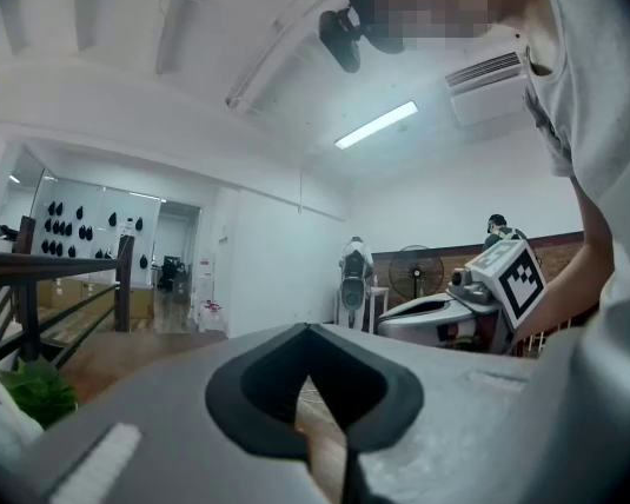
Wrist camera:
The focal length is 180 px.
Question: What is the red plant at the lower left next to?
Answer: The plant at the lower left is green, not red, and it is next to a dark railing.

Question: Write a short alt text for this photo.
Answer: Wide-angle view past dark gripper jaws into a white room where people are working.

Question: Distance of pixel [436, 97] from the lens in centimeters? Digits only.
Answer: 168

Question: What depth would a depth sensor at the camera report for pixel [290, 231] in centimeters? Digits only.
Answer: 271

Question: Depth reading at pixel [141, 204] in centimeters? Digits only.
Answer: 254

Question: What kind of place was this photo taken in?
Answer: An indoor workspace with white walls

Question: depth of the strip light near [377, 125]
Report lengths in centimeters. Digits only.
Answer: 186

